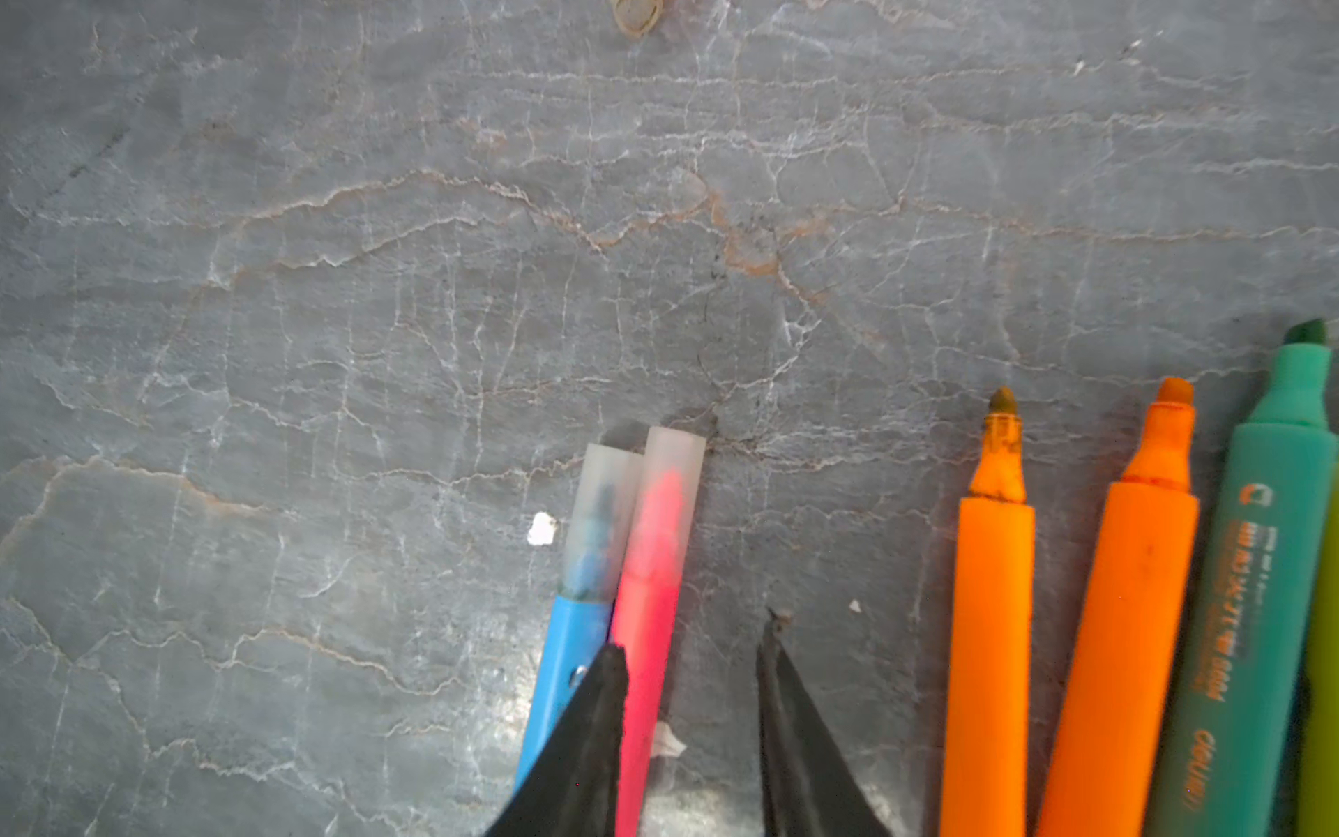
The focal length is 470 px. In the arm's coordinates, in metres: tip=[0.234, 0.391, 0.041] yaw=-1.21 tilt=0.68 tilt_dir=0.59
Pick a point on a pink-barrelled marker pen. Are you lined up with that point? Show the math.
Pink-barrelled marker pen: at (649, 616)
Where the gripper would land if lowered straight down: (701, 633)
Offset right in the picture: about -0.011 m
Offset up in the picture: about 0.006 m
Picture right, in the arm's axes = (cos(yaw), sin(yaw)) = (cos(-1.21), sin(-1.21)) = (0.353, -0.936)
Picture up, in the arm's axes = (-sin(yaw), cos(yaw)) = (0.936, 0.353)
Move = offset right * picture right + offset up * picture up = -0.011 * (0.353, -0.936) + 0.006 * (0.936, 0.353) = (0.002, 0.012) m
New position = tip + move = (0.234, 0.391) + (0.002, 0.012) = (0.236, 0.403) m
Distance to move = sqrt(0.002^2 + 0.012^2) = 0.012 m
Lined up (within 0.02 m)? 0.012 < 0.02, so yes
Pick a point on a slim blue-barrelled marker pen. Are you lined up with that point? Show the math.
Slim blue-barrelled marker pen: at (569, 653)
Where the gripper would land if lowered straight down: (701, 633)
Offset right in the picture: about -0.029 m
Offset up in the picture: about -0.002 m
Picture right, in the arm's axes = (cos(yaw), sin(yaw)) = (cos(-1.21), sin(-1.21)) = (0.353, -0.936)
Picture up, in the arm's axes = (-sin(yaw), cos(yaw)) = (0.936, 0.353)
Move = offset right * picture right + offset up * picture up = -0.029 * (0.353, -0.936) + (-0.002) * (0.936, 0.353) = (-0.012, 0.026) m
New position = tip + move = (0.234, 0.391) + (-0.012, 0.026) = (0.222, 0.417) m
Distance to move = sqrt((-0.012)^2 + 0.026^2) = 0.029 m
Lined up (within 0.02 m)? 0.029 >= 0.02, so no
